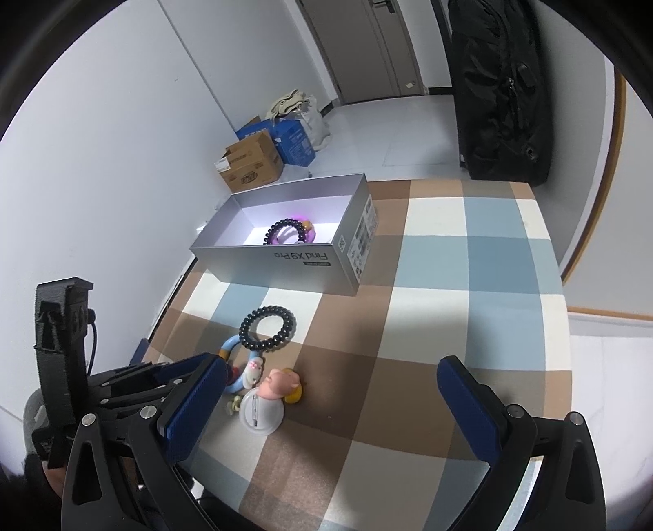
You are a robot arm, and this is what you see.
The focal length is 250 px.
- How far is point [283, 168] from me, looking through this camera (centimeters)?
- 116.2 centimeters
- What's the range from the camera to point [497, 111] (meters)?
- 0.259 meters
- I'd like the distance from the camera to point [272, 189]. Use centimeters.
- 26.8 centimeters
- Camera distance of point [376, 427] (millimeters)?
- 144 millimeters
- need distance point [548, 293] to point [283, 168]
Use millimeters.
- 1248 millimeters
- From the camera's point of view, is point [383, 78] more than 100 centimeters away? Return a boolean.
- true
